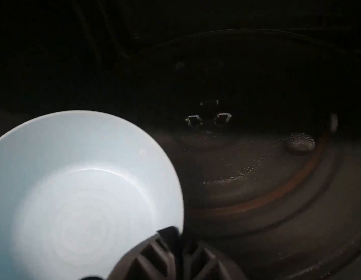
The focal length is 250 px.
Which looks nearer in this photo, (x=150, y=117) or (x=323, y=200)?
(x=323, y=200)

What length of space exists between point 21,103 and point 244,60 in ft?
0.81

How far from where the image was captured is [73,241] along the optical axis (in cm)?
14.4

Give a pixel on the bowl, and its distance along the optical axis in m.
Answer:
(64, 217), 0.148 m

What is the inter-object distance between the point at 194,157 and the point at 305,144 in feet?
0.29

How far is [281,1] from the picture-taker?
1.016 feet

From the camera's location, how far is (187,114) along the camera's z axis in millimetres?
249

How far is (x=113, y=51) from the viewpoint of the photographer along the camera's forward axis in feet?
1.20

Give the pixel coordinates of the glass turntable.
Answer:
(294,175)

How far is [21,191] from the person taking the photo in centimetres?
14.3

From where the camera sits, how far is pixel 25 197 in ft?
0.47

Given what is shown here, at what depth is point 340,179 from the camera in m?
0.16

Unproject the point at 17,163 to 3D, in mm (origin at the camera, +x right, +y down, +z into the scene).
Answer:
(-98, 13, 140)

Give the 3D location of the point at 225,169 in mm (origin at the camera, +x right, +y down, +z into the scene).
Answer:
(36, 22, 194)

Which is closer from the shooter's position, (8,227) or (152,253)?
(152,253)

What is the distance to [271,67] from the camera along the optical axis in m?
0.27

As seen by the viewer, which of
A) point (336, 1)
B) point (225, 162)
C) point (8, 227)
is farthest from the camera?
point (336, 1)

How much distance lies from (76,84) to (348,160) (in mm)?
305

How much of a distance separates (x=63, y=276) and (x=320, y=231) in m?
0.16
